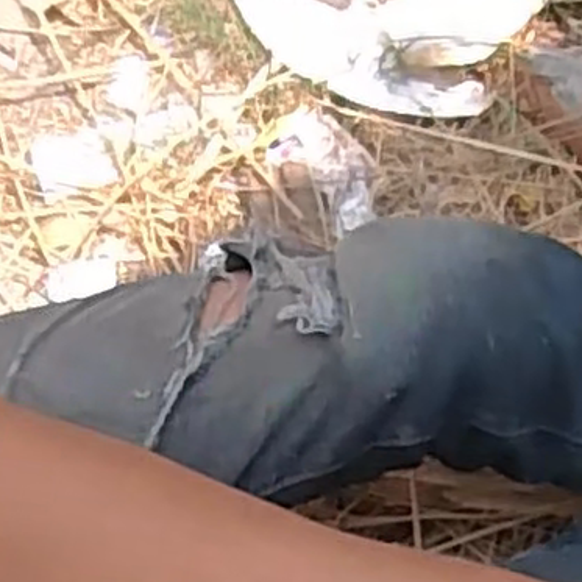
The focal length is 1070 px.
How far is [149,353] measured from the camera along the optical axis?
516 mm

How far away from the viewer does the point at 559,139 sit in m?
0.93

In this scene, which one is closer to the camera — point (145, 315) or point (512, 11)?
point (145, 315)

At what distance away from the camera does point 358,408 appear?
520 millimetres

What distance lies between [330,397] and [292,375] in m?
0.02

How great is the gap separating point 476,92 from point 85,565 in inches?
30.11

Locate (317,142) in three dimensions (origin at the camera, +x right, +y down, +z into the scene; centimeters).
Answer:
(2.4, -13.2, 95.1)

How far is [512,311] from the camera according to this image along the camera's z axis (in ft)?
1.76

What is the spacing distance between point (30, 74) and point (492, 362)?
0.62 meters

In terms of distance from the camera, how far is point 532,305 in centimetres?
54.6

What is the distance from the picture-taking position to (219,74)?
988 millimetres

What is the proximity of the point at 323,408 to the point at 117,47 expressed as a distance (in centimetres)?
59.8

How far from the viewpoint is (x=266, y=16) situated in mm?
1015

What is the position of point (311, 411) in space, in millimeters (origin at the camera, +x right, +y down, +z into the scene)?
(10, 58, 516)

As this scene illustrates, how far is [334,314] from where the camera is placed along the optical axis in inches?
20.38

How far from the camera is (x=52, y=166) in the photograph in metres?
0.94

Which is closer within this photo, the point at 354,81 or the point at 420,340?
the point at 420,340

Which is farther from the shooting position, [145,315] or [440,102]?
[440,102]

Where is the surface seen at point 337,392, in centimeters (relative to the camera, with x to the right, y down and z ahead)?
(2.3, 4.9, 51.6)

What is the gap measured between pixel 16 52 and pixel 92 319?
0.56 meters

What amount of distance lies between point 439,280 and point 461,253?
0.066 ft
